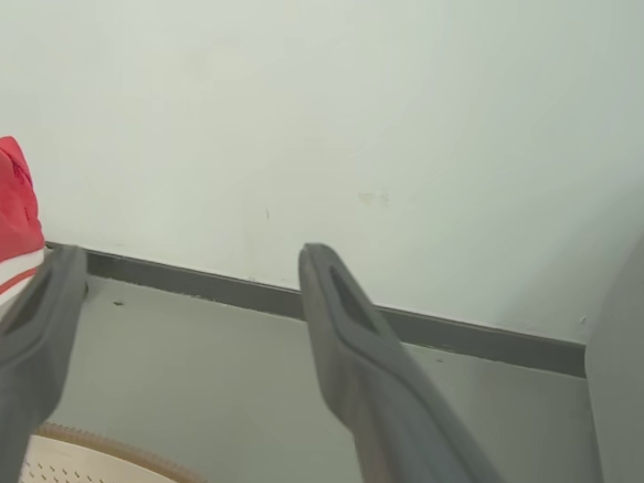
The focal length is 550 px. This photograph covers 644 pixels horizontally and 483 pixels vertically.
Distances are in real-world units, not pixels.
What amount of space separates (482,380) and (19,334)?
2.115 feet

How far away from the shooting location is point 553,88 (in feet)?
1.671

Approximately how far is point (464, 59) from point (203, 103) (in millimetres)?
270

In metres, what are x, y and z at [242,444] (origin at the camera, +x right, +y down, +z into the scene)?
(-0.085, 0.223, 0.580)

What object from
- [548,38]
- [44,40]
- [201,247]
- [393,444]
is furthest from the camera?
[201,247]

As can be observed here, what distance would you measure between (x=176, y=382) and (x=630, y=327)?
1.526ft

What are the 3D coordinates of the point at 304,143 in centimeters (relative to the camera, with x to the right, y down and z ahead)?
(-1.9, -10.8, 59.6)

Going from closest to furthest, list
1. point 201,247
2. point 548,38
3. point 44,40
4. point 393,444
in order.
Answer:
point 393,444
point 548,38
point 44,40
point 201,247

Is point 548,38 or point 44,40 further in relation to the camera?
point 44,40

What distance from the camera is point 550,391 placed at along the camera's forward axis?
651 millimetres

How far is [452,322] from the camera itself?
0.681m

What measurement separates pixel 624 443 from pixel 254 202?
42.4 cm

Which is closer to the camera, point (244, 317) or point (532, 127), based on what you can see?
point (532, 127)

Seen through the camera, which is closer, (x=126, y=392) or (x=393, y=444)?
(x=393, y=444)

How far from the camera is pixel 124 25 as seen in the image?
0.566 m

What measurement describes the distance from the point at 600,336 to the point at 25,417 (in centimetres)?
53.6

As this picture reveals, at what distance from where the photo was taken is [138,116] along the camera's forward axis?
62.7 cm

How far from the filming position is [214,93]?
58.7cm

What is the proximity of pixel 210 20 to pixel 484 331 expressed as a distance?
1.533 feet

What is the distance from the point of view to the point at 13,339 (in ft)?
0.252

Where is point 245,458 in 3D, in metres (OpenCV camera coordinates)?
(-0.079, 0.232, 0.567)

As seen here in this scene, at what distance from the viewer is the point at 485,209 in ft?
1.941

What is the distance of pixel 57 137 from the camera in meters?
0.673
